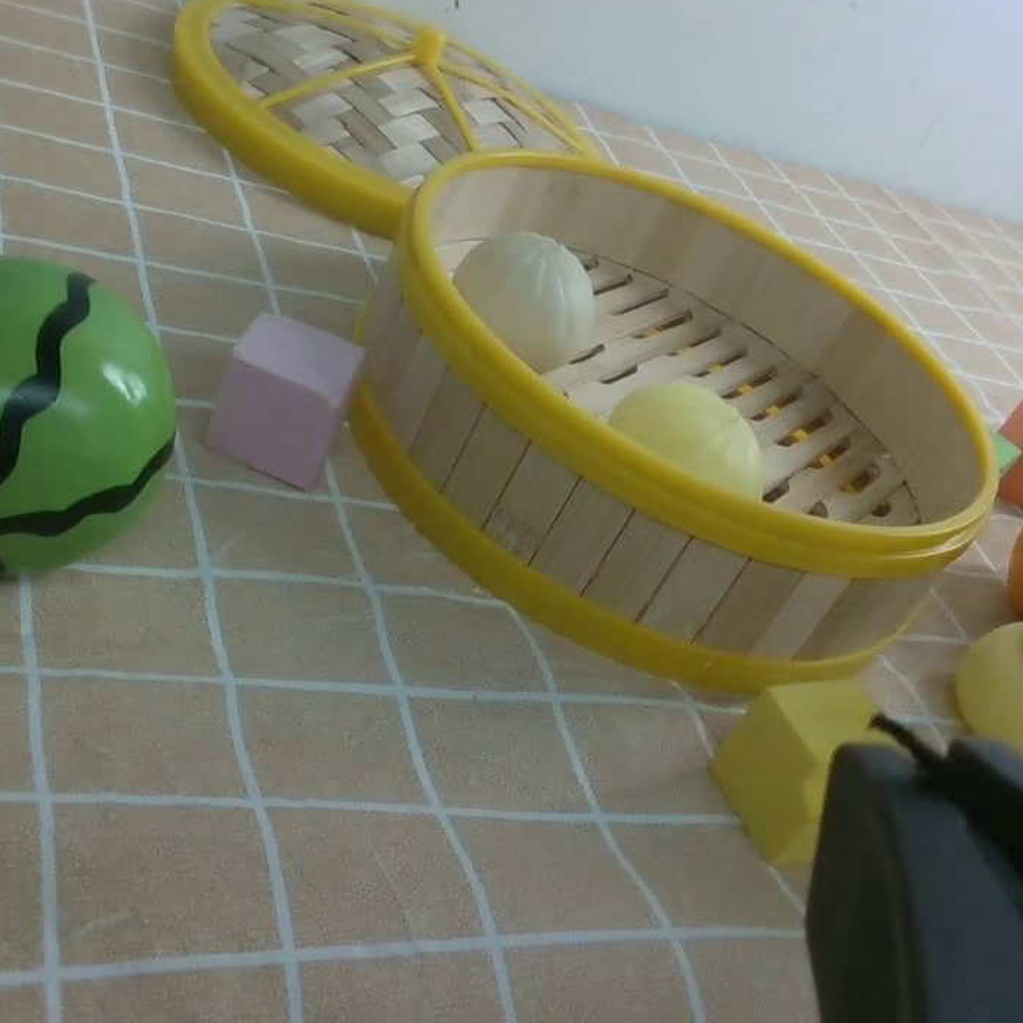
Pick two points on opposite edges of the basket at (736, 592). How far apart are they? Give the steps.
Actual size ≈ 19.3 cm
Opposite edges: (383, 278), (933, 579)
Size in the image = √((933 - 383)² + (579 - 278)²) = 627 px
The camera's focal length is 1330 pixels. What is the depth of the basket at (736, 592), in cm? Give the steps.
Distance = focal length · actual size / size in the image = 1330 · 19.3 / 627 = 40.9 cm
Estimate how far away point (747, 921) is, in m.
0.34
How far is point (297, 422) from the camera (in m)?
0.40
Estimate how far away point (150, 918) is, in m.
0.27
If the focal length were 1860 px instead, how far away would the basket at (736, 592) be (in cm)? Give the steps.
Distance = focal length · actual size / size in the image = 1860 · 19.3 / 627 = 57.3 cm
